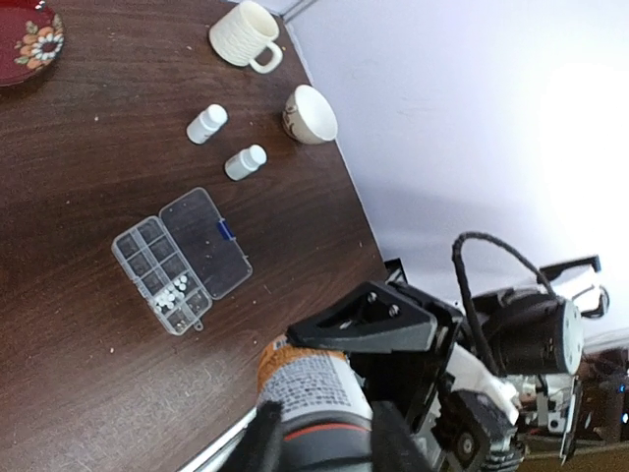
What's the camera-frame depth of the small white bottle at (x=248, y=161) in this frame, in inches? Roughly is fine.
It's roughly 17in from the lens.
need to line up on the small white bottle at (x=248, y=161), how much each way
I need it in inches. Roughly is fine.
Move the gripper 4in left and 0in up.
